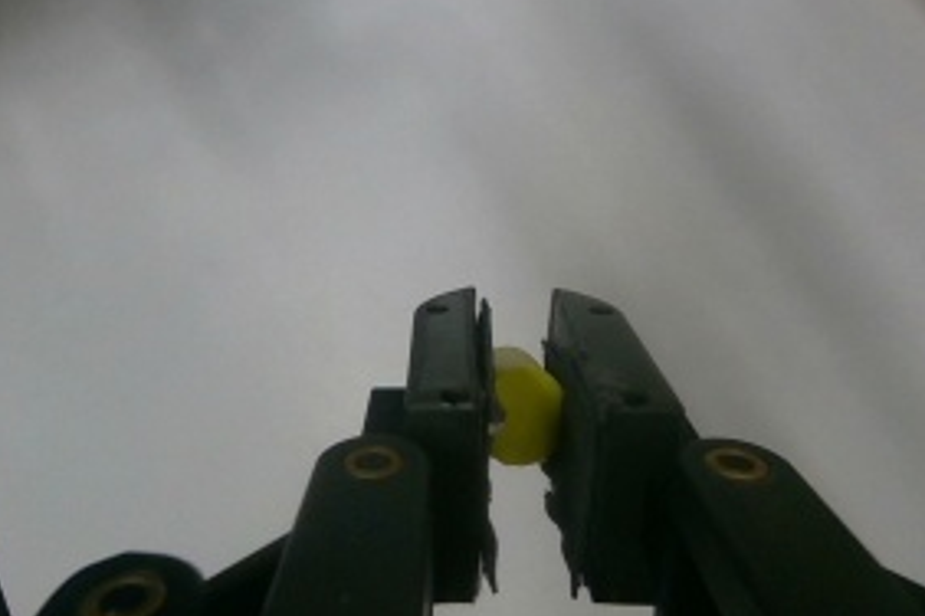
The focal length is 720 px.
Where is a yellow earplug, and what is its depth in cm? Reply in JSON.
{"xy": [526, 388], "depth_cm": 9.4}
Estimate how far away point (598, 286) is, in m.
0.22
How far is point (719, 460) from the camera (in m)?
0.07
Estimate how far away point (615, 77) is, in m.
0.23
